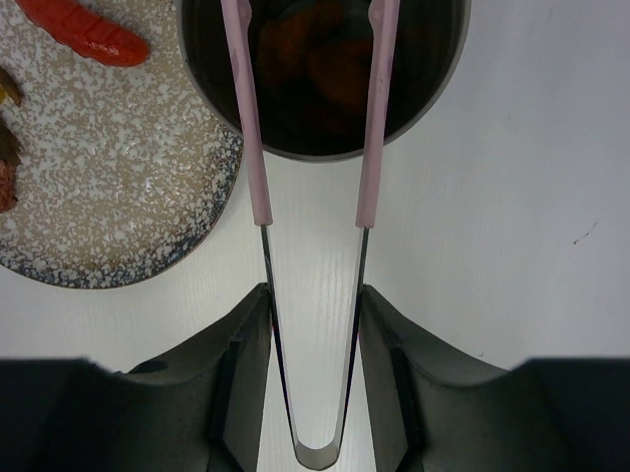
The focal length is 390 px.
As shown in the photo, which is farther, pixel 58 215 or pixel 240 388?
pixel 58 215

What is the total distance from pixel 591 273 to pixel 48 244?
44.9 centimetres

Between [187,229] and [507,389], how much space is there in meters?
0.298

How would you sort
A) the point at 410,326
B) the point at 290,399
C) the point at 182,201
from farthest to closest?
the point at 290,399
the point at 182,201
the point at 410,326

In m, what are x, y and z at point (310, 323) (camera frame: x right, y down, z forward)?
(-0.004, 0.076, 0.341)

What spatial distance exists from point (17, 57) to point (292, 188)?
22.3 centimetres

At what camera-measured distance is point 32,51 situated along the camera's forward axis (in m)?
0.288

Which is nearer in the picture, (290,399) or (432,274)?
(432,274)

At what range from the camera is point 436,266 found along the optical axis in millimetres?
322

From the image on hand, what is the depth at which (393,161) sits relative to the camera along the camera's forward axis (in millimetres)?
301

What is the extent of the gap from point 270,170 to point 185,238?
0.086 metres

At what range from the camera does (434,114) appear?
0.954 ft

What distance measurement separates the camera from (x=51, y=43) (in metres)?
0.285

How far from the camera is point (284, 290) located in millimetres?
334

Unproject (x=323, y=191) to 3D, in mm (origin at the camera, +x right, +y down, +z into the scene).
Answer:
(7, -35, 311)

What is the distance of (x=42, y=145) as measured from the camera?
306 mm

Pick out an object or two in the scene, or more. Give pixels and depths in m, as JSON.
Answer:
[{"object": "red sausage", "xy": [82, 31], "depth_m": 0.258}, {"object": "plate", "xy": [114, 176], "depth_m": 0.309}]

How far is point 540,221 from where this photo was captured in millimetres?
307
